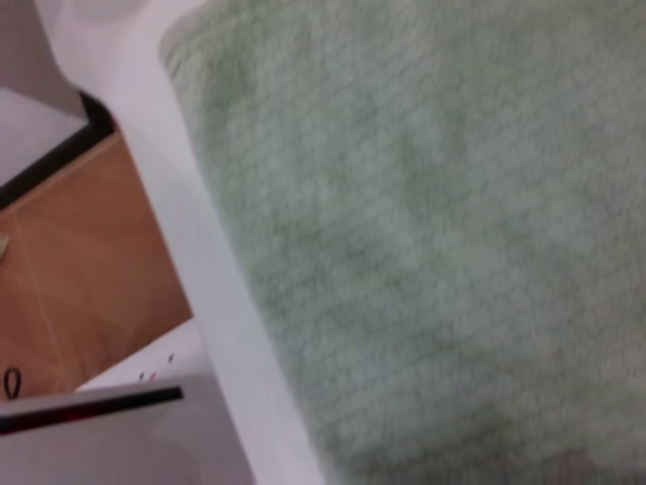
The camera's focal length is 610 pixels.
What is the distance between the camera and the point at <146, 327>?
=> ~101.5 cm
Which object, the brown wooden floor at <82, 274> or the point at <548, 142>, has more distance to the camera?
=> The brown wooden floor at <82, 274>
How far back from the lens is the point at <548, 214>?
=> ~23.4 cm
Say whether the point at <399, 97> sits closer to the lens than the point at <128, 97> does.
=> Yes
i need the depth for the point at <359, 348>
=> ~24.9 cm
What's the z-distance of the point at <197, 450> from the camera?
=> ~49.8 cm
Estimate the true distance between the point at <146, 327> and the brown wooden floor at <82, 274>.
=> ~17.0 cm
